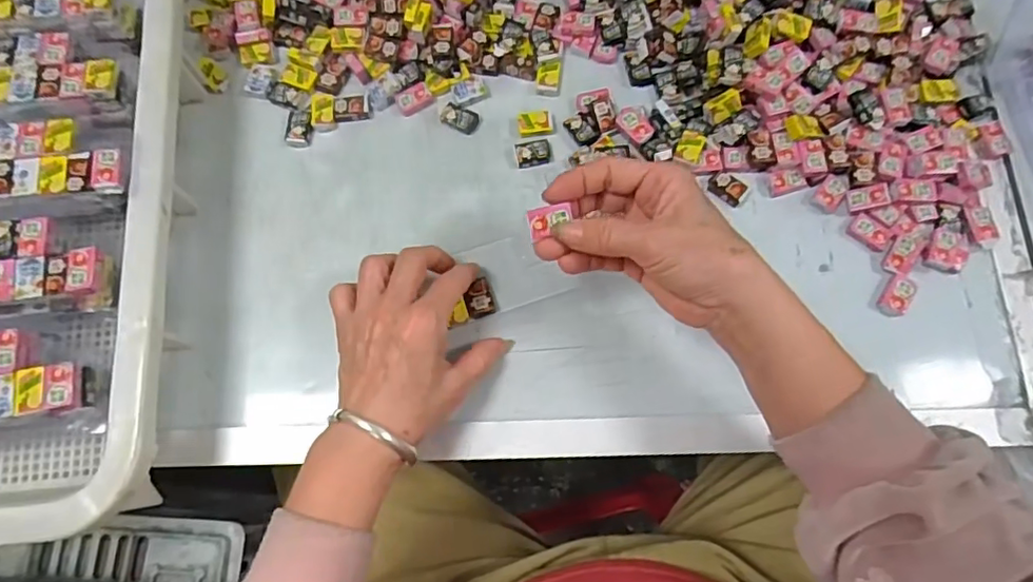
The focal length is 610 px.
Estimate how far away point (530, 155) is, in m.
0.449
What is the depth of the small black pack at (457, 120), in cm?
46.2
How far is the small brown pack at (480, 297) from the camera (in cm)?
42.4
